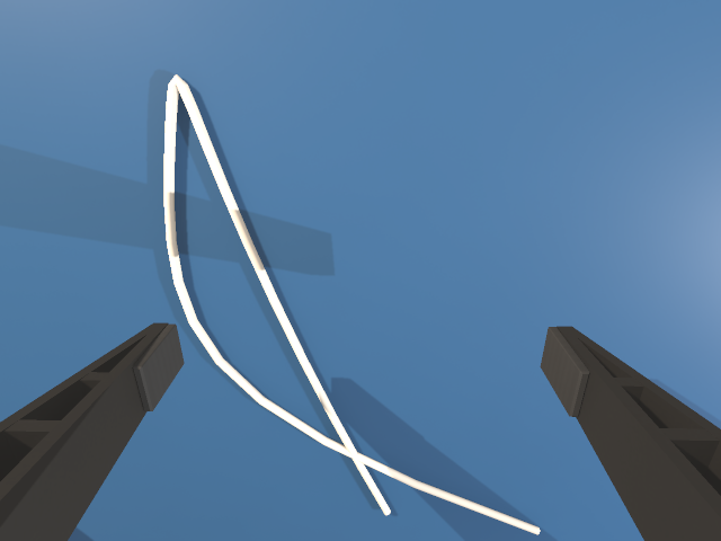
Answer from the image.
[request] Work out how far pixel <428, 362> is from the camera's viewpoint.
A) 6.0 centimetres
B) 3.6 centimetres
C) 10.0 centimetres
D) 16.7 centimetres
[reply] D)
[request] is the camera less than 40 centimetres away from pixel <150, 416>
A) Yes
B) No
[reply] A)
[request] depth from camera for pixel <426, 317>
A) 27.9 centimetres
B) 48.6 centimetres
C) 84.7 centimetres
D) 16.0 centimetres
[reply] D)
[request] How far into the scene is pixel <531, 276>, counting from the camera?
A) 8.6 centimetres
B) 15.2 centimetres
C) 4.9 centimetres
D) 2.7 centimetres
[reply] B)
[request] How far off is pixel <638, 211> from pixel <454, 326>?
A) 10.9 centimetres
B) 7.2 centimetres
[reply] B)
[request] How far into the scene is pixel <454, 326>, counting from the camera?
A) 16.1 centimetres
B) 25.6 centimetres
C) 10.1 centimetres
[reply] A)
